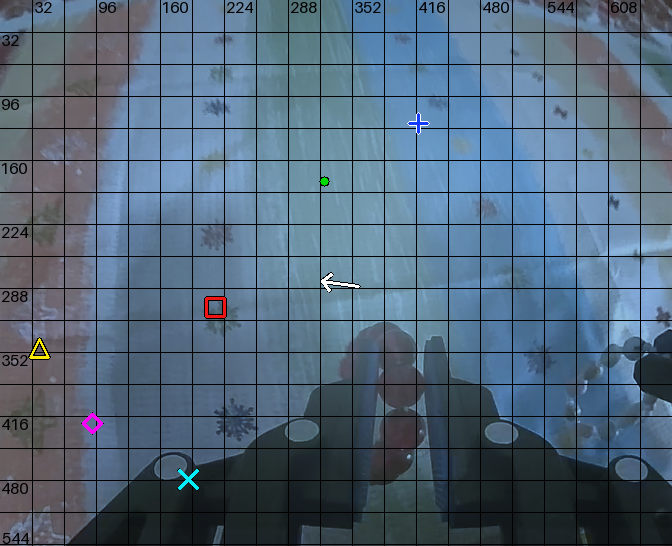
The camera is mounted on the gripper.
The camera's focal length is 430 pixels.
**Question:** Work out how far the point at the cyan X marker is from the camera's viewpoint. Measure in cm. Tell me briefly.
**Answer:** About 6.9 centimeters from the camera.

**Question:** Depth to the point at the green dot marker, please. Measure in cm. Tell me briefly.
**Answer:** Approximately 29.6 centimeters.

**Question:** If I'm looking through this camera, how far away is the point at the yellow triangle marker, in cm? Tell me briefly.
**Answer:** That's 21.5 centimeters.

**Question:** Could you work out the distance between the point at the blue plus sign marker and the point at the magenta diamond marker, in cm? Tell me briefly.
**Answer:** Somewhere around 32.4 centimeters.

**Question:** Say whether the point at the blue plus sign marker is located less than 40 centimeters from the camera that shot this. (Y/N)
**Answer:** Y

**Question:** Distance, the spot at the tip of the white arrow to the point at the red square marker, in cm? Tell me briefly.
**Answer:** Somewhere around 6.7 centimeters.

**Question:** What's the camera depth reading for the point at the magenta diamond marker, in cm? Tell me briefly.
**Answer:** I'd say 20.0 centimeters.

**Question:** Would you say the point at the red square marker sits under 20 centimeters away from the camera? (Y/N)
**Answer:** N

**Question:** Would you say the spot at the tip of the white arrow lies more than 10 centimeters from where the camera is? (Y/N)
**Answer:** Y

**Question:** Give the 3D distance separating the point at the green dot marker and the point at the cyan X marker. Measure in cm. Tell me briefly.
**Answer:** Looks like 25.0 centimeters.

